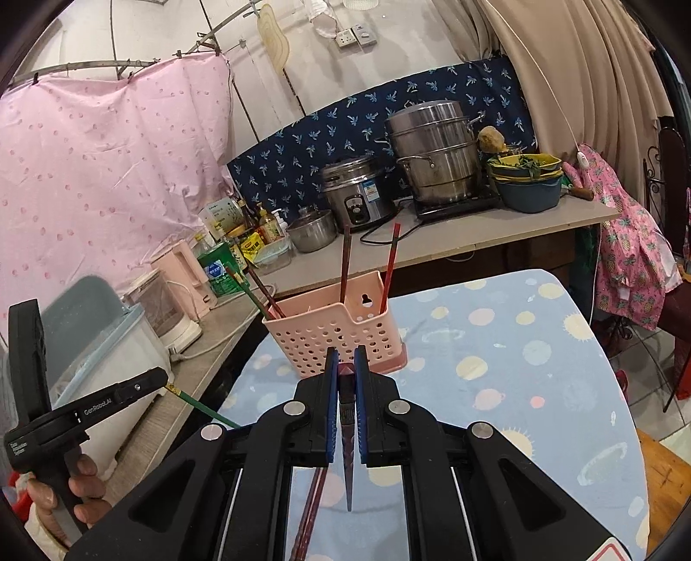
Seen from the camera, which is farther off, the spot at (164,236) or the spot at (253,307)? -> the spot at (164,236)
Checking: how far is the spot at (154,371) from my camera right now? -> 7.4 inches
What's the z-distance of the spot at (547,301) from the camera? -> 14.6 inches
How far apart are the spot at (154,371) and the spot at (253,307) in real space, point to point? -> 19.6 inches
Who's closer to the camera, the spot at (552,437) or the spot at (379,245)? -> the spot at (552,437)
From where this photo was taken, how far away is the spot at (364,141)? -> 40.1 inches
